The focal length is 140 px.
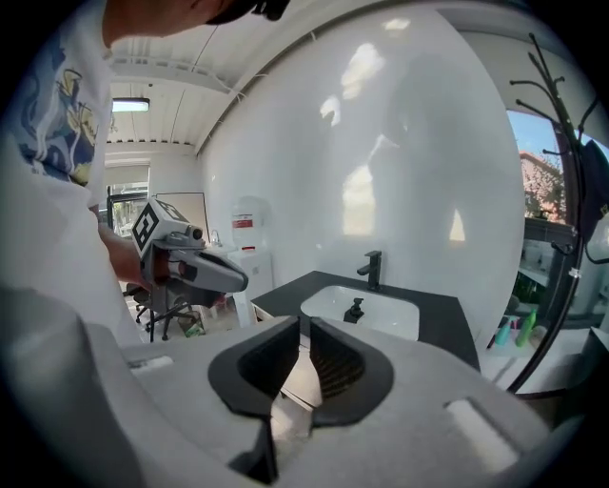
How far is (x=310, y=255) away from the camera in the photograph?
947mm

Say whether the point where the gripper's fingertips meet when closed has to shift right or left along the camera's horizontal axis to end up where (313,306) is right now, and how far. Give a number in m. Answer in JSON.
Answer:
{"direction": "right", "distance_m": 0.036}

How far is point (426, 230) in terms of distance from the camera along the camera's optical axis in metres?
0.52

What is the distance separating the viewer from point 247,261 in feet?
3.24

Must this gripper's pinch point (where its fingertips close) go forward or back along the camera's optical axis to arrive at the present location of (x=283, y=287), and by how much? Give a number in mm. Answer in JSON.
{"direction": "forward", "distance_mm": 563}

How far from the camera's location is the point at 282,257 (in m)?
1.13

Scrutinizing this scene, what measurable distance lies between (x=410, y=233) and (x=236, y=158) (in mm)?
1713

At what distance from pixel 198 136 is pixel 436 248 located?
3.52m

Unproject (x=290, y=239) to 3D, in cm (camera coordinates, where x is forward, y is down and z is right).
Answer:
(103.6, -3.3, -11.1)

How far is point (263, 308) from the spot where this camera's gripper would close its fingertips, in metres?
0.47

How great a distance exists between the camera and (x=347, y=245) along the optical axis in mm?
772

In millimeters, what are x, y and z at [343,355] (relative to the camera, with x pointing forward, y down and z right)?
(67, 62, 21)

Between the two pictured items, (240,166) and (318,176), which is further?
(240,166)

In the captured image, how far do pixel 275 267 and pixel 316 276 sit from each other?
53.0 cm

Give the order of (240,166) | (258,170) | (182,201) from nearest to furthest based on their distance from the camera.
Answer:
1. (258,170)
2. (240,166)
3. (182,201)

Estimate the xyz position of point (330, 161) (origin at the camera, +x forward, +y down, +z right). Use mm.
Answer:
(740, -465, 138)

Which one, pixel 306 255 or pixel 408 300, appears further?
pixel 306 255

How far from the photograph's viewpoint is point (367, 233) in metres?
0.69

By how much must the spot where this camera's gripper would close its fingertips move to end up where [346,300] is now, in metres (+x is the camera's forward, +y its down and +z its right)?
(0.541, 0.216, 0.201)

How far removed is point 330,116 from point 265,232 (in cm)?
94.8

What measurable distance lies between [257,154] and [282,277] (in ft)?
3.59

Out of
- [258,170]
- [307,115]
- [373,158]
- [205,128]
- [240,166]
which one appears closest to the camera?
[373,158]

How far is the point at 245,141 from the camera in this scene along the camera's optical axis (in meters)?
1.21

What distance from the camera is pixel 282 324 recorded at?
88mm

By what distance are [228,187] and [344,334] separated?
6.184ft

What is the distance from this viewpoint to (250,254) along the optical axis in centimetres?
100.5

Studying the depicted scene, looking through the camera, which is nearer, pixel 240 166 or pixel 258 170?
pixel 258 170
